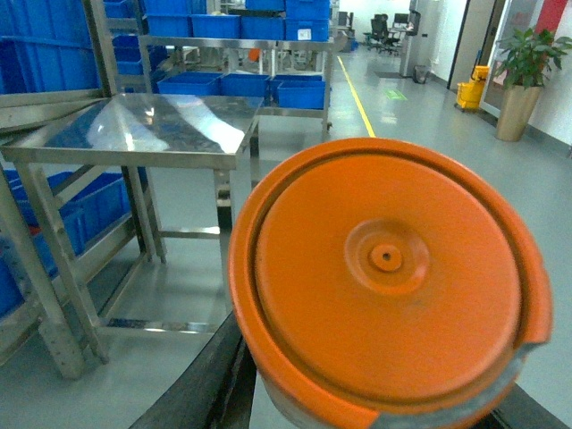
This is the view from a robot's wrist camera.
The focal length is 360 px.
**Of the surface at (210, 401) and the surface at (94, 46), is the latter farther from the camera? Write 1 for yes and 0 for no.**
1

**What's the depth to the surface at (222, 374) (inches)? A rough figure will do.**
around 3 inches

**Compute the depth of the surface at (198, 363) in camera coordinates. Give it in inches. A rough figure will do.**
around 3 inches

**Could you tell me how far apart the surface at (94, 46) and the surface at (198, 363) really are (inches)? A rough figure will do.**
around 57 inches

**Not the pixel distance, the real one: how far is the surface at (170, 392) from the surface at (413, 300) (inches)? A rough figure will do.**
around 2 inches

